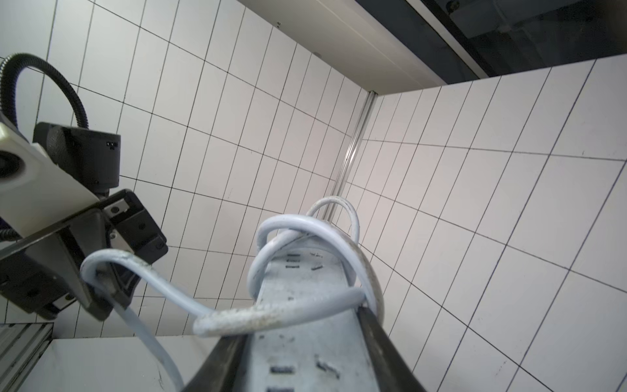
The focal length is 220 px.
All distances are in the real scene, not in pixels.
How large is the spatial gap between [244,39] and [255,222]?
20.31 inches

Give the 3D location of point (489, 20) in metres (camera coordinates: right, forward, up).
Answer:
(1.630, 1.926, 1.438)

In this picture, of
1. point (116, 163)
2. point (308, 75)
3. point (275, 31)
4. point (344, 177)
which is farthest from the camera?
point (344, 177)

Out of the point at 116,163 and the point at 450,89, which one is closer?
the point at 116,163

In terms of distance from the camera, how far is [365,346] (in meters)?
0.075

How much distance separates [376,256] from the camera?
2.095 ft

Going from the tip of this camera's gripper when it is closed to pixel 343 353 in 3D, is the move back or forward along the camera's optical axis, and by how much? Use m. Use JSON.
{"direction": "back", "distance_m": 0.025}

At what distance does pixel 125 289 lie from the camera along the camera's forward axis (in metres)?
0.155

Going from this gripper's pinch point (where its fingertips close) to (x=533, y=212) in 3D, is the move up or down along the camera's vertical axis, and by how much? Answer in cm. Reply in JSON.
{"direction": "up", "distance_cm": 2.4}

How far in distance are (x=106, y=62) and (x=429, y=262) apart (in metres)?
0.860

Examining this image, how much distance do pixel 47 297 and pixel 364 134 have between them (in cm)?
83.3

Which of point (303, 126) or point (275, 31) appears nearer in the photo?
point (275, 31)

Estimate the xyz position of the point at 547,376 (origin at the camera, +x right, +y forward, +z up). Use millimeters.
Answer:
(350, 315, -242)

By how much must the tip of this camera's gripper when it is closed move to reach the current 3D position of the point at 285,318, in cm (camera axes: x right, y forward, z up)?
(-0.7, -1.8, 1.0)

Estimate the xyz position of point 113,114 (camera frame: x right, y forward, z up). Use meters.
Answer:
(-0.467, 0.534, 0.186)

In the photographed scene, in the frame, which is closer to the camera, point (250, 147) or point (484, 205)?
point (484, 205)

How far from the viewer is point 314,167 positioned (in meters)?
0.806

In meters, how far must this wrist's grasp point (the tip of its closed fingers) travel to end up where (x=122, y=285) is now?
0.142

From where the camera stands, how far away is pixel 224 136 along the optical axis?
25.59 inches

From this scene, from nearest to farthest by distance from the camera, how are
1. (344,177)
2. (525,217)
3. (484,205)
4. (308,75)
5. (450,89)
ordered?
(525,217), (484,205), (450,89), (308,75), (344,177)

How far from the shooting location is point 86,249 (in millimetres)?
168

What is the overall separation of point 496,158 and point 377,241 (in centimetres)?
33.3

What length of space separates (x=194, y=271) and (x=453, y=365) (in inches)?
28.19

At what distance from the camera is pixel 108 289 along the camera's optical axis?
150 millimetres

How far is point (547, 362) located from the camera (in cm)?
31.8

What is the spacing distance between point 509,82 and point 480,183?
0.676 feet

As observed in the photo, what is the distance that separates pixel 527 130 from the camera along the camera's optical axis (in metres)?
0.410
